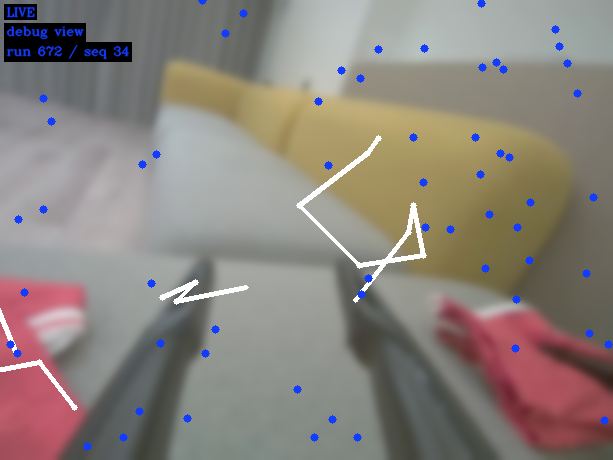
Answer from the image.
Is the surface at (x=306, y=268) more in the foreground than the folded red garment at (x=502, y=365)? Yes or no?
No
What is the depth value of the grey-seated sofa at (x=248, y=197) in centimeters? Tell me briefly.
Approximately 66.8 cm.
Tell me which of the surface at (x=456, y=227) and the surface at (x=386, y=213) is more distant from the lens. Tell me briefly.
Probably the surface at (x=386, y=213).
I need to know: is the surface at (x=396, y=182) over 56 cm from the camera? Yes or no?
Yes
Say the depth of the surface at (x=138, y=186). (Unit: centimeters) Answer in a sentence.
Its depth is about 147.1 cm.
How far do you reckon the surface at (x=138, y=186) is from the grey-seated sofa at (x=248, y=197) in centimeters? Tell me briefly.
~107.7 cm
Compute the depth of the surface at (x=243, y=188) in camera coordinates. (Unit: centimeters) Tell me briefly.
About 71.3 cm.
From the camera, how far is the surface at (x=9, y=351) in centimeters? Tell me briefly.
Somewhere near 14.7 cm.
